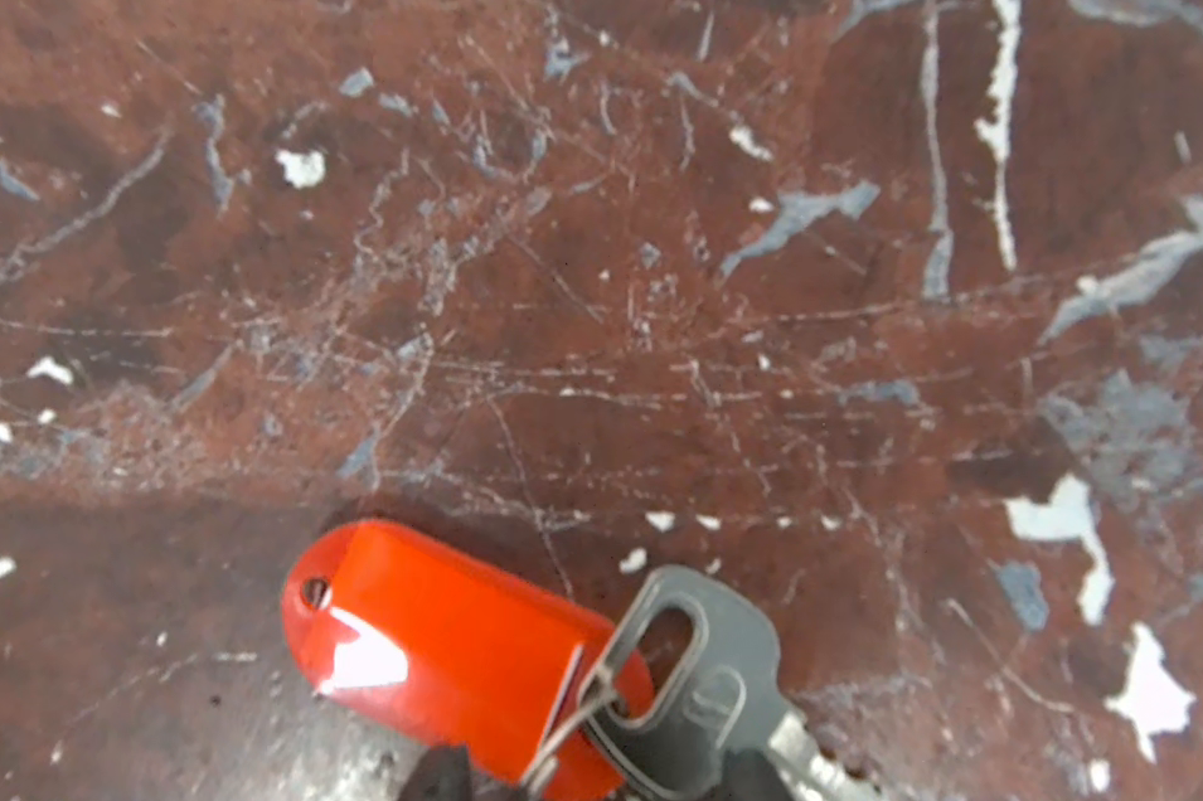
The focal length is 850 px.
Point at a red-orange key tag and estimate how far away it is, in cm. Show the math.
Position in the image: (426, 640)
Endpoints: (290, 575), (569, 706)
Span in the image = √((569 − 290)² + (706 − 575)²) = 308 px
Physical span ≈ 3.8 cm
Distance from the camera = focal length × physical span / span in the image = 850 × 3.8 / 308 = 10.5 cm
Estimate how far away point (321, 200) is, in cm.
11.4
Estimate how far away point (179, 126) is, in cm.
11.5
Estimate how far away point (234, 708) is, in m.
0.113
